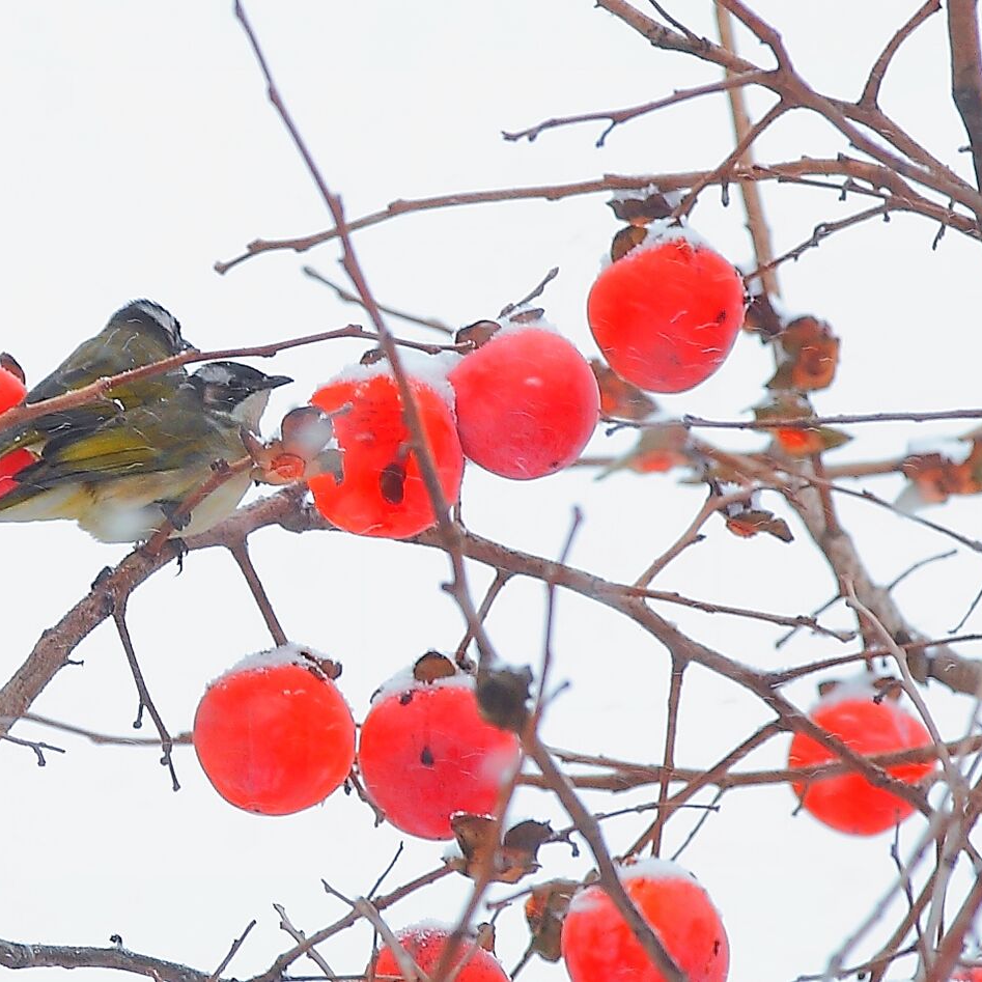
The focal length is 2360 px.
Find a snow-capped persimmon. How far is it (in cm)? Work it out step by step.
Position in the image: (385, 455)
Opposite edges: (384, 537), (387, 370)
Apparent size = √((387 − 384)² + (537 − 370)²) = 167 px
Physical size ≈ 7.0 cm
Distance = focal length × physical size ÷ apparent size = 2360 × 7.0 ÷ 167 = 98.9 cm
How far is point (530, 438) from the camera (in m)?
0.993
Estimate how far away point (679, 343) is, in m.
1.027
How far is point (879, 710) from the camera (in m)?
1.071
